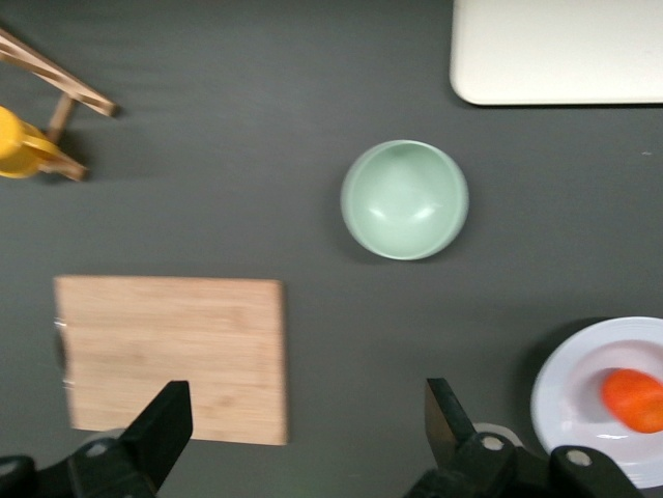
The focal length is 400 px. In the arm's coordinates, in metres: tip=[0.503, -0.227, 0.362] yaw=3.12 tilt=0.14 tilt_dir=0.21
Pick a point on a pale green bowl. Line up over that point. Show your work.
Pale green bowl: at (404, 194)
Spot straight below the gripper: (365, 267)
Offset right in the image ≈ 0.050 m
Offset up in the image ≈ 0.093 m
Image right, in the arm's axes = (cos(yaw), sin(yaw)) = (cos(3.12), sin(3.12)) = (-1.000, 0.022)
Image up, in the arm's axes = (-sin(yaw), cos(yaw)) = (-0.022, -1.000)
Move = offset right * image right + offset up * image up = 0.050 * (-1.000, 0.022) + 0.093 * (-0.022, -1.000) = (-0.052, -0.092) m
New position = tip + move = (0.503, -0.227) + (-0.052, -0.092) = (0.451, -0.319) m
Length of the move = sqrt((-0.052)^2 + (-0.092)^2) = 0.106 m
Lined up before the move (within 0.02 m)? 0.106 >= 0.02, so no
